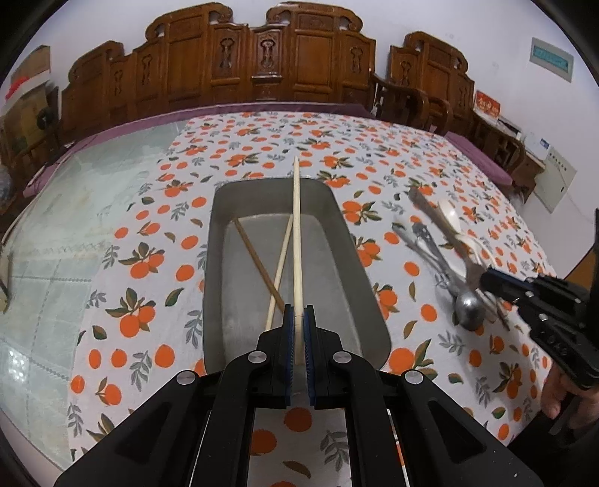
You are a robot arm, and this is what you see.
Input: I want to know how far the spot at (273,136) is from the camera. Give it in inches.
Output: 17.4
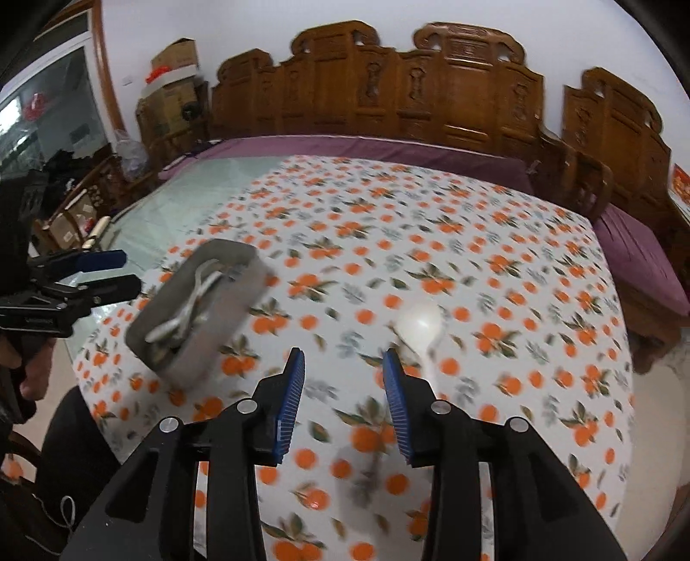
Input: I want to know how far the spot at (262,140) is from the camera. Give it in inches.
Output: 52.7
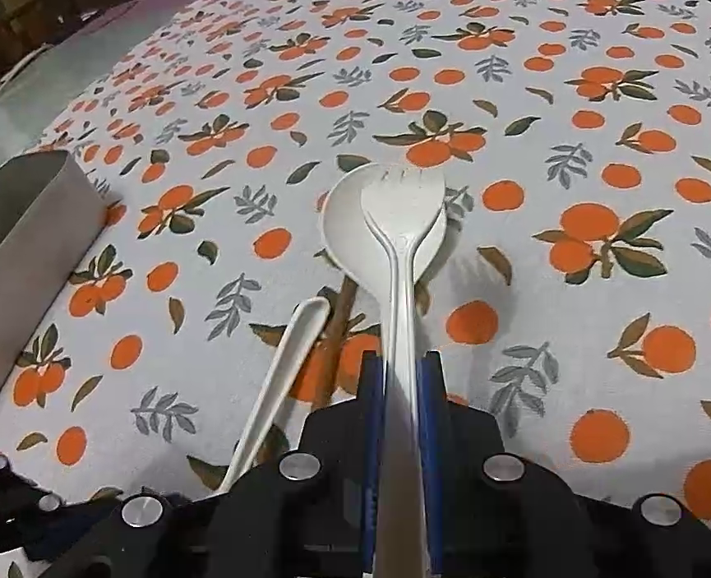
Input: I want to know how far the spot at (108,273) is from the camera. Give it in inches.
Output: 11.3
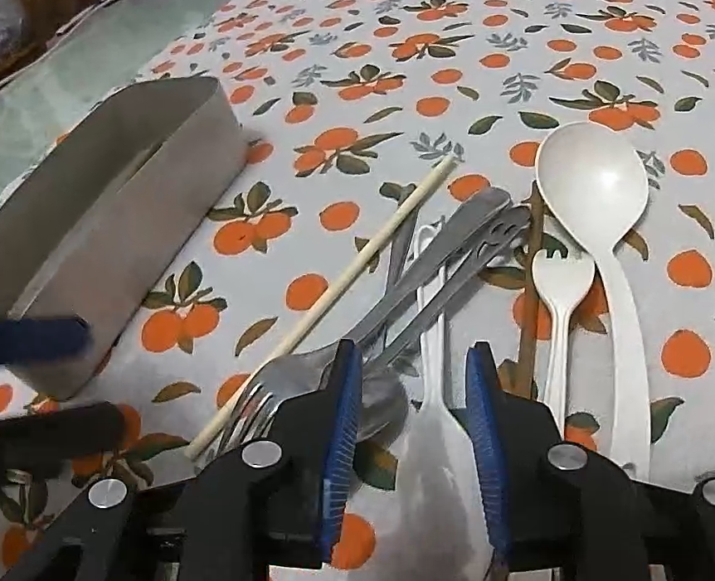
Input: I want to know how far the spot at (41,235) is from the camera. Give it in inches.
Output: 12.1
